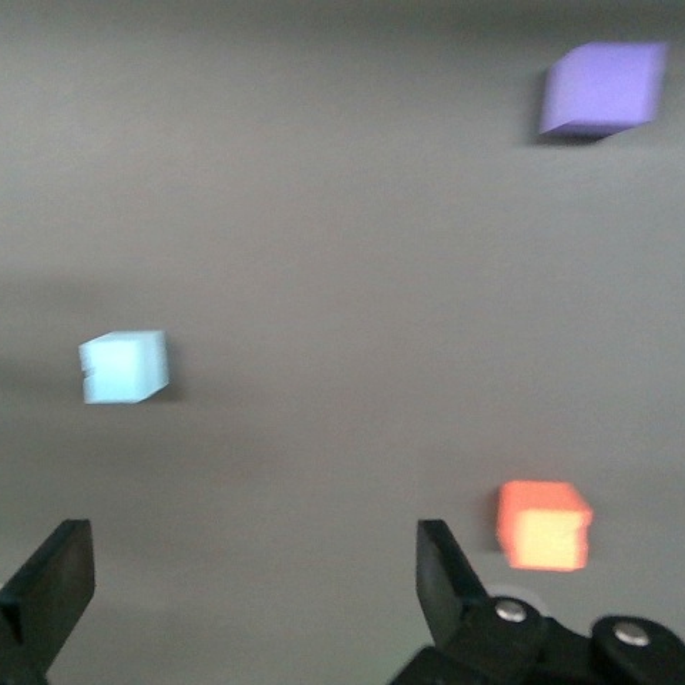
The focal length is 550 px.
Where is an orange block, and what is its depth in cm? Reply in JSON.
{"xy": [544, 517], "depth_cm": 53.3}
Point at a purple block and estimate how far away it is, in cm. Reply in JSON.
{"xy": [605, 84], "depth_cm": 44.9}
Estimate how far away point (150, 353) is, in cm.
58.1
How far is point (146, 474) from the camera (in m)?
0.64
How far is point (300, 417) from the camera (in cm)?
60.3
